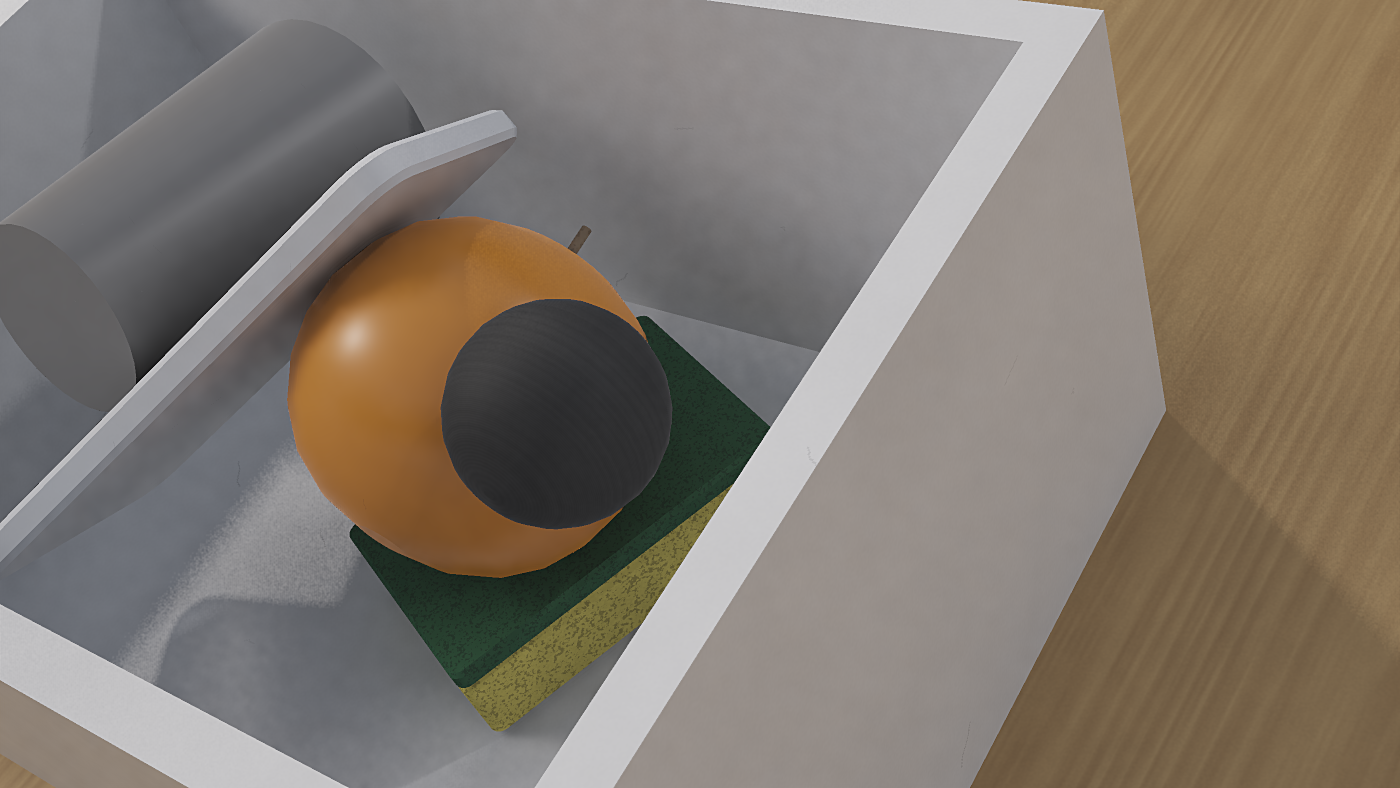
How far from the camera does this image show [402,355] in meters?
0.328

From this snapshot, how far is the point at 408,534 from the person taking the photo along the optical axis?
34.2cm

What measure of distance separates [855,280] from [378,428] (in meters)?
0.130

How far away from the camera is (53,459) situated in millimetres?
487

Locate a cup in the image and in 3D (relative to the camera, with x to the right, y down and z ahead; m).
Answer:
(187, 204), at (-0.112, -0.042, 0.364)

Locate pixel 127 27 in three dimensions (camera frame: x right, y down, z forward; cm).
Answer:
(-16.3, -10.5, 47.3)

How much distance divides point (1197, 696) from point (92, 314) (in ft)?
0.813

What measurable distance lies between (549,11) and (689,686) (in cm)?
19.4

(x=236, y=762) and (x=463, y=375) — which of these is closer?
(x=236, y=762)

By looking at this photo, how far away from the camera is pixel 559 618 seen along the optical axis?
0.381 m

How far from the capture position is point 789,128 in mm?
370

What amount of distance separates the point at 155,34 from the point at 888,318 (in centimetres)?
29.4

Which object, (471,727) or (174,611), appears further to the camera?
(174,611)

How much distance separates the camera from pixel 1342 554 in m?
0.357

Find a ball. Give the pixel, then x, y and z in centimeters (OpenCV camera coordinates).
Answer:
(556, 413), at (-2.5, 0.3, 28.7)

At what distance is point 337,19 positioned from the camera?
1.435 feet

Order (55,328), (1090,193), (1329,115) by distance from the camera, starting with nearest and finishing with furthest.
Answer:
(1090,193), (55,328), (1329,115)

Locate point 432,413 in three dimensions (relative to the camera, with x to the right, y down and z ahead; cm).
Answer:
(-5.3, 0.4, 32.6)

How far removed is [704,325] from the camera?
457 millimetres
